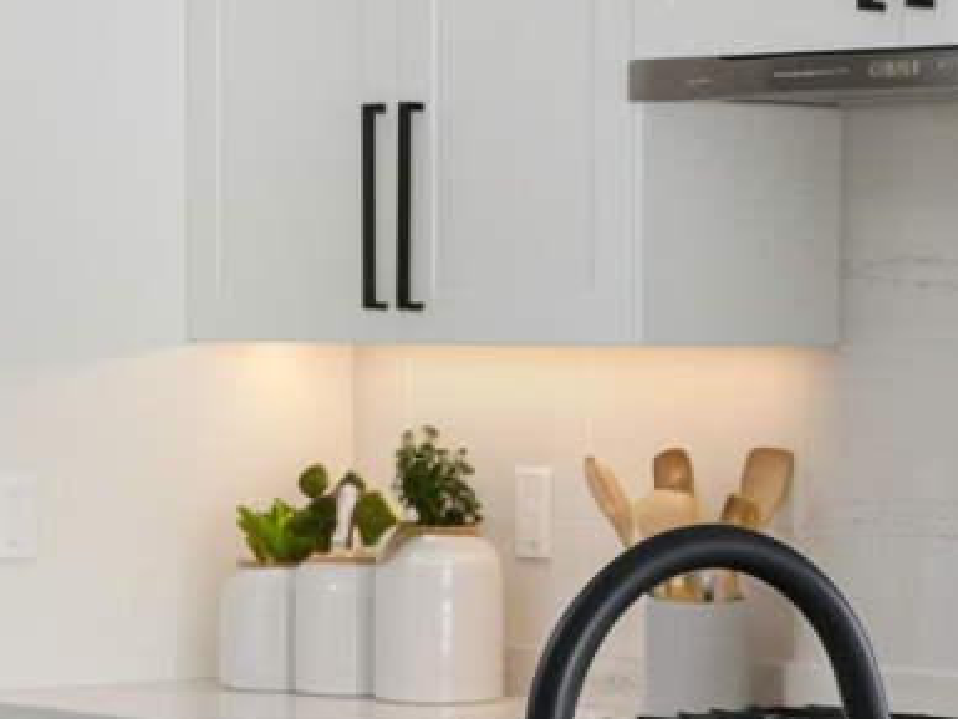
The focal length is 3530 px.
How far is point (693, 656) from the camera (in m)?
4.395
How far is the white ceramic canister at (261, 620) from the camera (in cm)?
470.7
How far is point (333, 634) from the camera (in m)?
4.648
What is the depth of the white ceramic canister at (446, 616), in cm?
458.2
